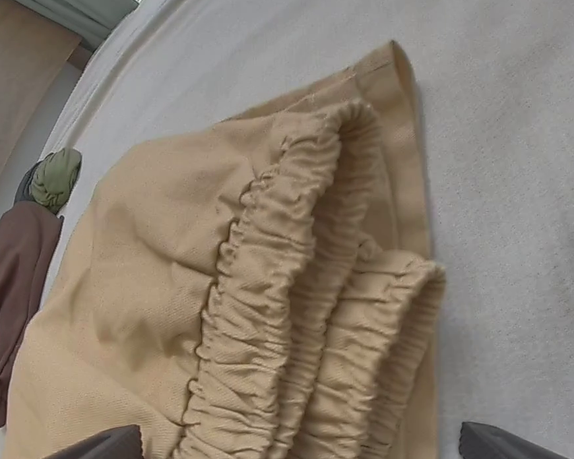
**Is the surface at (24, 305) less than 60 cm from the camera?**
Yes

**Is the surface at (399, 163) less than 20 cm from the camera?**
Yes

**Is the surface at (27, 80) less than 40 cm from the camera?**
No

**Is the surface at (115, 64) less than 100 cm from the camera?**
Yes

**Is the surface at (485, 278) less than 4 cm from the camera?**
No

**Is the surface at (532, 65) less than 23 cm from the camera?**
Yes

